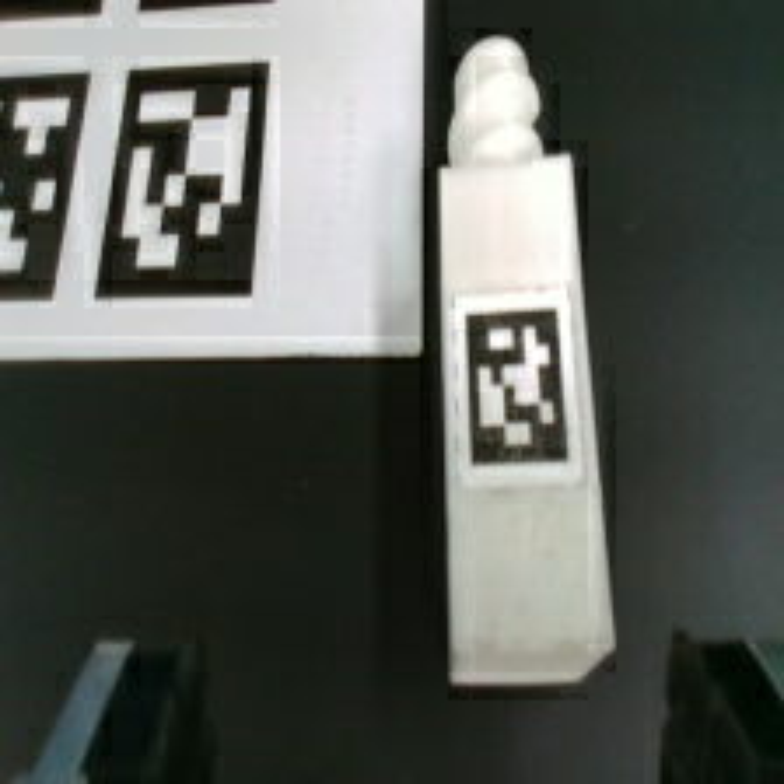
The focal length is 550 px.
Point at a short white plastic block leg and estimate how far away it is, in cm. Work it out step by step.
Pixel: (530, 582)
Edge pixels: (446, 425), (593, 417)
Span in the image = sqrt((593 - 446)^2 + (425 - 417)^2) = 147 px
Actual span ≈ 3.0 cm
Distance from the camera = focal length * actual span / span in the image = 550 * 3.0 / 147 = 11.2 cm
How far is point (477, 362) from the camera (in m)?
0.12
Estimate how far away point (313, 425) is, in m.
0.15
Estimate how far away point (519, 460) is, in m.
0.11
